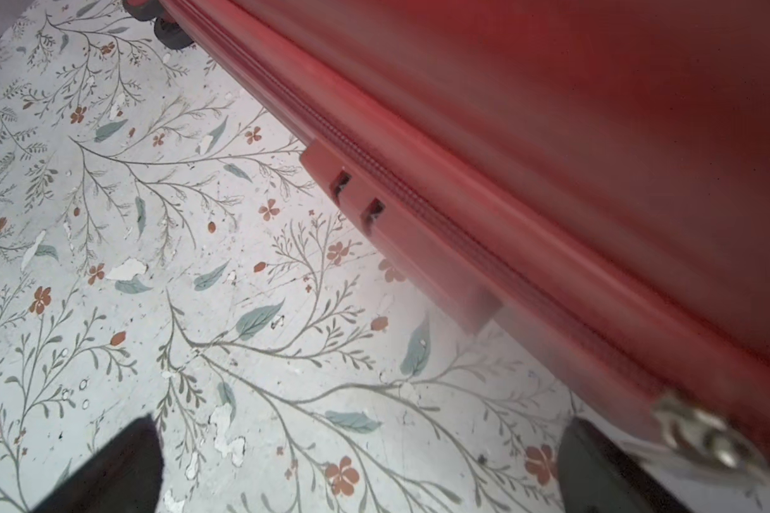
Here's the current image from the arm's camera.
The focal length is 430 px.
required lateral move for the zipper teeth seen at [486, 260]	Right.
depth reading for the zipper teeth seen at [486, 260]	10 cm.
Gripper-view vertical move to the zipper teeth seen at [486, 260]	Up.
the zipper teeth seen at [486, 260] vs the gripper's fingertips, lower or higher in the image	Higher.
